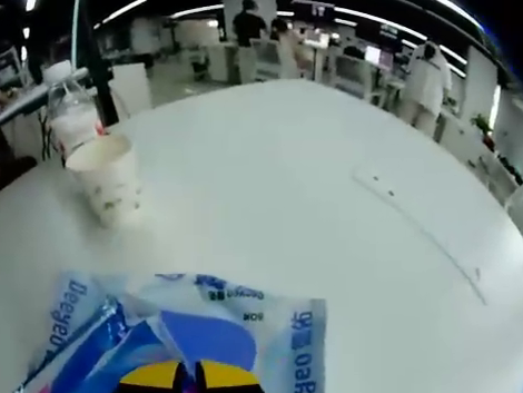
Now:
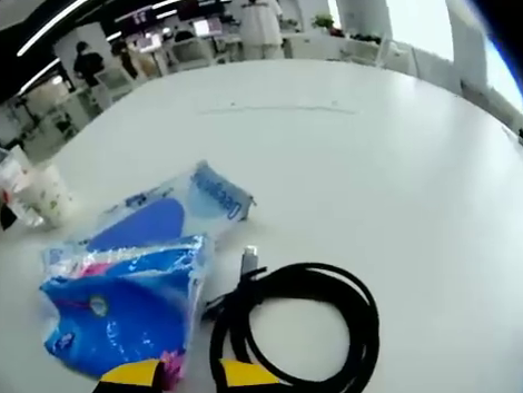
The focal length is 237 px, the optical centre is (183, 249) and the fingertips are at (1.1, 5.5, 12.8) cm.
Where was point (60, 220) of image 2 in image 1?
[112, 226]
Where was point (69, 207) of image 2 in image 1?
[129, 216]
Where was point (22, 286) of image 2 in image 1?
[36, 280]
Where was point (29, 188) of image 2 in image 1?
[83, 174]
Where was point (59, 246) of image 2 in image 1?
[84, 281]
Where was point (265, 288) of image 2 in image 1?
out of view
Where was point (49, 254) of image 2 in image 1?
[67, 286]
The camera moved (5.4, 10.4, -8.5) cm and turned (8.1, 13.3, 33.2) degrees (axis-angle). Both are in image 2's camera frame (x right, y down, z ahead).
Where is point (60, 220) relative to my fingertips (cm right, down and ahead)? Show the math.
In image 1: (112, 226)
Lens distortion: noticeable, but triangulation still works here
Without the rotation = (112, 226) rotated by (-8.1, -13.3, -33.2) degrees = (57, 322)
Shift in y = 322 - 220 = 102 px
Pixels from centre = 322 - 249 = 73 px
Depth = (focal length · move down - pixels from centre · move ahead) / shift = (237 · 10.4 - 73 · (-8.5)) / 102 = (2464.8 - (-620.5)) / 102 = 3085.3 / 102 = 30.2 cm
Right of the camera ≈ -17.4 cm
Down from the camera ≈ -4.0 cm
From the fingertips = (right, down, depth) - fingertips = (-17.4, -4.0, 30.2) - (1.1, 5.5, 12.8) = (-18.5, -9.5, 17.4) cm
Would closing now pinch that exact spot? no
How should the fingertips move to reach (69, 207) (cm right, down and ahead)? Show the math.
In image 1: (129, 216)
Lens distortion: noticeable, but triangulation still works here
Without the rotation = (129, 216) rotated by (-8.1, -13.3, -33.2) degrees = (69, 301)
Shift in y = 301 - 207 = 94 px
Pixels from centre = 301 - 249 = 52 px
Depth = (focal length · move down - pixels from centre · move ahead) / shift = (237 · 10.4 - 52 · (-8.5)) / 94 = (2464.8 - (-442)) / 94 = 2906.8 / 94 = 30.9 cm
Right of the camera ≈ -16.4 cm
Down from the camera ≈ -6.0 cm
From the fingertips = (right, down, depth) - fingertips = (-16.4, -6.0, 30.9) - (1.1, 5.5, 12.8) = (-17.5, -11.5, 18.1) cm
Would closing now pinch that exact spot? no
